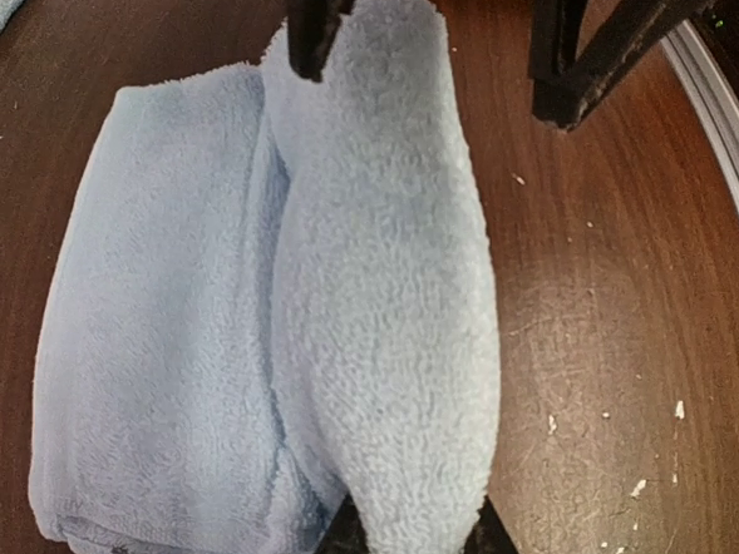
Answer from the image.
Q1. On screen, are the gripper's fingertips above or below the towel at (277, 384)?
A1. Below

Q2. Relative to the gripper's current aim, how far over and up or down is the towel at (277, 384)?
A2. Left by 0.034 m, up by 0.024 m

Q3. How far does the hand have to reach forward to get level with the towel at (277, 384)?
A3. 0.016 m

